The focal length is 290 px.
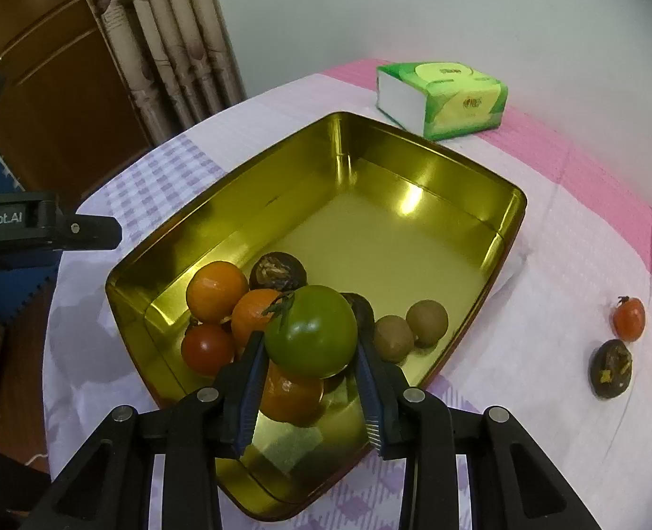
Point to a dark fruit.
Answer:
(611, 368)

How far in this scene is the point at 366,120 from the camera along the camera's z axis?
22.2 cm

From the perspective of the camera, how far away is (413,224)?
21.1 centimetres

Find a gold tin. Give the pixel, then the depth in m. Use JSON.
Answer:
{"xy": [402, 246], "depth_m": 0.201}

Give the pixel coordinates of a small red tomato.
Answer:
[629,318]

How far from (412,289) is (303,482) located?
0.437 ft

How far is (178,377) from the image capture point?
6.29 inches

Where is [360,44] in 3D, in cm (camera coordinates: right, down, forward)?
(7.9, -45.2, 46.9)

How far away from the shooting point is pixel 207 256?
0.212m

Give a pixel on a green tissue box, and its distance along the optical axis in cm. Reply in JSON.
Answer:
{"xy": [442, 92], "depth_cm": 23.1}

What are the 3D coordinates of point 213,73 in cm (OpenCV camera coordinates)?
(-41.2, -72.3, 86.5)

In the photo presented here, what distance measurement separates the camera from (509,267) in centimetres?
18.4

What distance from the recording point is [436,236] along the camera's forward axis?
8.02 inches

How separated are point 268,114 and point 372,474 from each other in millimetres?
395

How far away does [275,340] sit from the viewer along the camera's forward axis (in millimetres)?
101

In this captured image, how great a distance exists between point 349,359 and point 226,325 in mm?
88

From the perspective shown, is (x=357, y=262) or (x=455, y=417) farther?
(x=357, y=262)

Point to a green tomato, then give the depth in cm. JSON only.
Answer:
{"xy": [311, 331], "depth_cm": 9.8}

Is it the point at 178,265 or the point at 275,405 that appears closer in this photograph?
the point at 275,405

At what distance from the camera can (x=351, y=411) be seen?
5.62 inches

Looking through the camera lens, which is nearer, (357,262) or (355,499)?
(355,499)

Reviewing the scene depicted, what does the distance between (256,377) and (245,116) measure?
1.201ft
